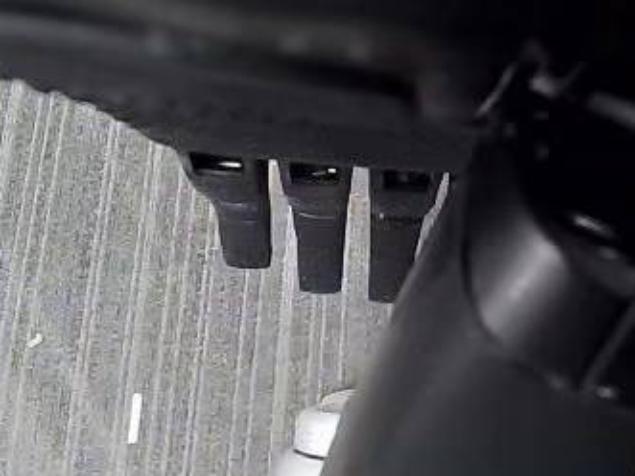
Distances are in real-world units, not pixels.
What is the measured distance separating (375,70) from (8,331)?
707 millimetres

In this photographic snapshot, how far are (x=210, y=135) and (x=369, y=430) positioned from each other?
0.04 m

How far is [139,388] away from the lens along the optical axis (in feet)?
2.08

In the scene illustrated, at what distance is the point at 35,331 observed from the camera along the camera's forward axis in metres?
0.67

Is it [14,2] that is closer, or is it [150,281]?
[14,2]

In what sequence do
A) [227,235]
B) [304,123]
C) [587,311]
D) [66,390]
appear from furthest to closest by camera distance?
[66,390]
[227,235]
[304,123]
[587,311]

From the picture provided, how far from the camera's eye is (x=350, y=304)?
0.64 meters

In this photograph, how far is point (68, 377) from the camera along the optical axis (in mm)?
647

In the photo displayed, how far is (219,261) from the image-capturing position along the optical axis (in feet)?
2.19

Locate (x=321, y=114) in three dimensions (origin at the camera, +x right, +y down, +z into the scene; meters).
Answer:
(0.001, -0.013, 0.064)

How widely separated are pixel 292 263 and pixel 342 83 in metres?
0.60

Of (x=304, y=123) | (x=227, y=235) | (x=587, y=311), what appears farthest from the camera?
(x=227, y=235)

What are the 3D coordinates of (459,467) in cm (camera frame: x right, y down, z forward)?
(1.5, 2.4, 5.7)

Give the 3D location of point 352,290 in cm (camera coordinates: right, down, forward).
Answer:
(3.9, 5.9, 64.0)

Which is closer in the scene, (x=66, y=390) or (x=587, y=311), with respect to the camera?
(x=587, y=311)

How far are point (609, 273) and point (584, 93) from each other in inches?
0.70

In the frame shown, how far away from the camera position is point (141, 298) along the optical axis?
0.67 meters

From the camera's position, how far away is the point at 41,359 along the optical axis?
65.6 cm

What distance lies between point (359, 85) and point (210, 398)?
23.89 inches

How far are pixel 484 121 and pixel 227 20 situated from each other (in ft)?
0.08

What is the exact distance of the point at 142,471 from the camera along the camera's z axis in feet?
1.99

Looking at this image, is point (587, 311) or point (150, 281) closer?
point (587, 311)

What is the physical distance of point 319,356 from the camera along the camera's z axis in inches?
24.50
